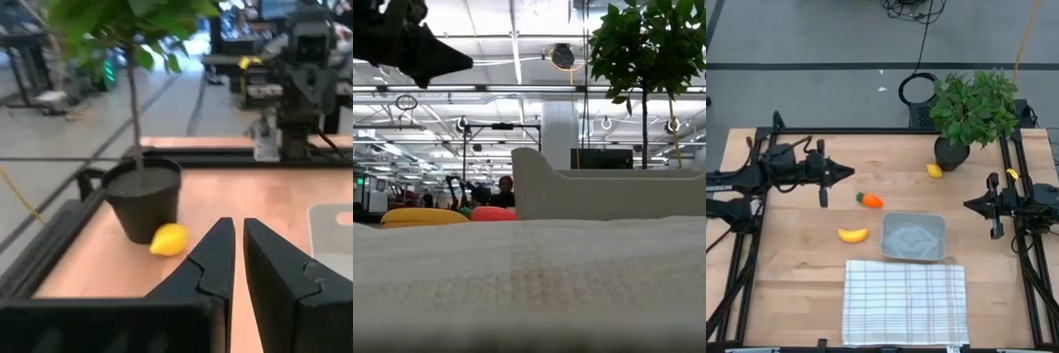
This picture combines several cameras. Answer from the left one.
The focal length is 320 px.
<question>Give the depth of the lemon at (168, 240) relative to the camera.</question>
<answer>About 17.4 inches.</answer>
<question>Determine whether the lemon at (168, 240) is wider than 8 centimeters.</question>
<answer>No.</answer>
